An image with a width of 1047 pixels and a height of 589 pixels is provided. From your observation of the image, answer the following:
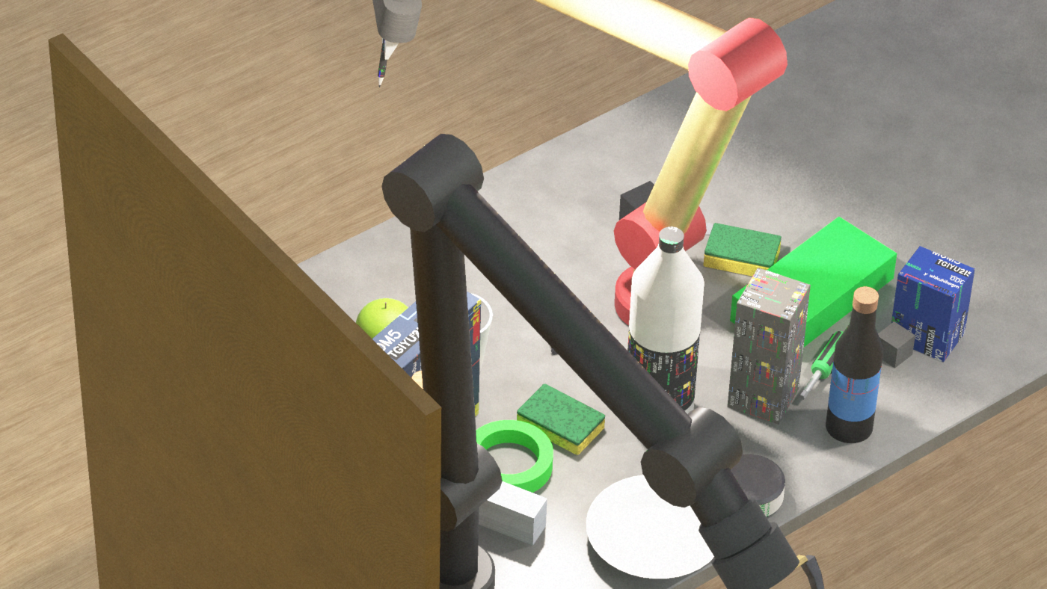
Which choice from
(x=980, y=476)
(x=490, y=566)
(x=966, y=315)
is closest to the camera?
(x=490, y=566)

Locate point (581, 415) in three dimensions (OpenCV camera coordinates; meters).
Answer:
(0.073, 0.151, 4.364)

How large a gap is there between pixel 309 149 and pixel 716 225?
166.4cm

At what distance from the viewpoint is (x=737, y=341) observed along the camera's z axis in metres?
4.33

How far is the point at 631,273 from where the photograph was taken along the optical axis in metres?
4.53

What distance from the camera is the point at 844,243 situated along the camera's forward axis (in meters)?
4.57

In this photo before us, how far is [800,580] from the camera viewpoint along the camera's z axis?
5450mm

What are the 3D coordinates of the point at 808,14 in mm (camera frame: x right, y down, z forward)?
(407, -400, 4975)

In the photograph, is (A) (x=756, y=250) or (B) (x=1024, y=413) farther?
(B) (x=1024, y=413)

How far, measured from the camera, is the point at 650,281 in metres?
4.21

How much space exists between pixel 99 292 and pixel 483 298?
0.54 metres

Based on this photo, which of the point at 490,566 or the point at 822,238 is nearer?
the point at 490,566

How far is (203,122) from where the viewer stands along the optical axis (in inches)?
243.54

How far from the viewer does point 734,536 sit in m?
3.72

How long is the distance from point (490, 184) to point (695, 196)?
1.480ft

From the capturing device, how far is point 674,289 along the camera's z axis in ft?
13.79

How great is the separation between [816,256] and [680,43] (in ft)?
1.60
